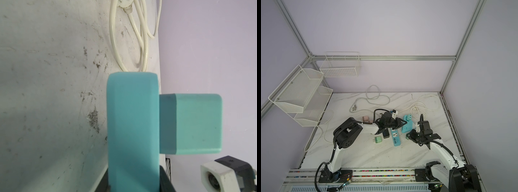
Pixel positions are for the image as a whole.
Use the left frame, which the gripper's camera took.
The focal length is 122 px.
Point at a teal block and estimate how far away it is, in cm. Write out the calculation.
Pixel: (190, 123)
Opposite edges: (191, 94), (191, 153)
Apparent span = 153 - 94 = 59 px
Physical span ≈ 3.8 cm
Distance from the camera = focal length * physical span / apparent span = 122 * 3.8 / 59 = 7.9 cm
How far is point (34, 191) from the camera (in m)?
0.088
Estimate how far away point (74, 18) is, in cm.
11.8
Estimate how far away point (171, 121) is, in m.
0.082
